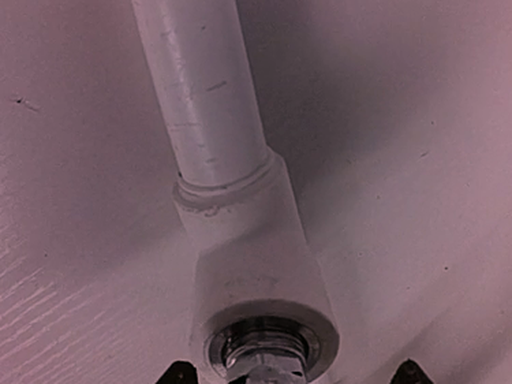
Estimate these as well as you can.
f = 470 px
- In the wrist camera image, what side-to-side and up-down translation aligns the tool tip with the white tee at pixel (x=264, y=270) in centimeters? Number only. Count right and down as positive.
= (-0.9, -0.9)
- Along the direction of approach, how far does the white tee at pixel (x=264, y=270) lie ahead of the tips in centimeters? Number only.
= 2.8
